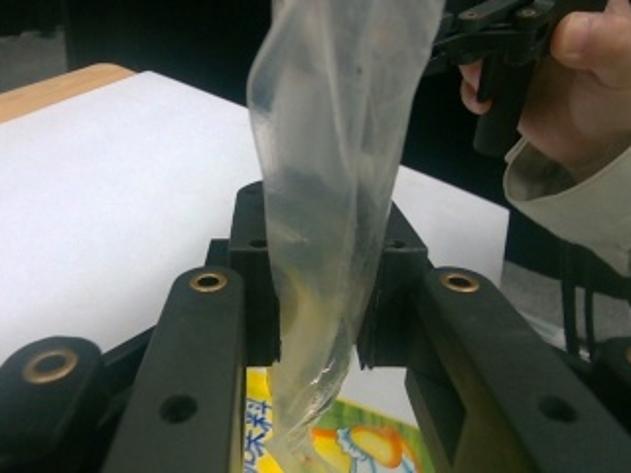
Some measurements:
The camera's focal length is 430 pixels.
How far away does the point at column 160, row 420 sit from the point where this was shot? 4.9 cm
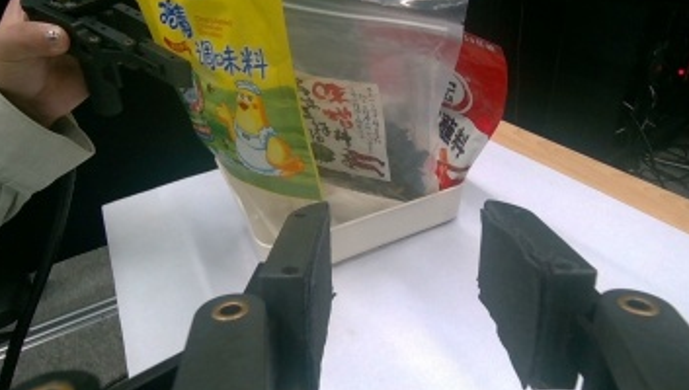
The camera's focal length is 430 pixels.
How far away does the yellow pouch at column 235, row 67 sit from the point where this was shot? 28.6 cm
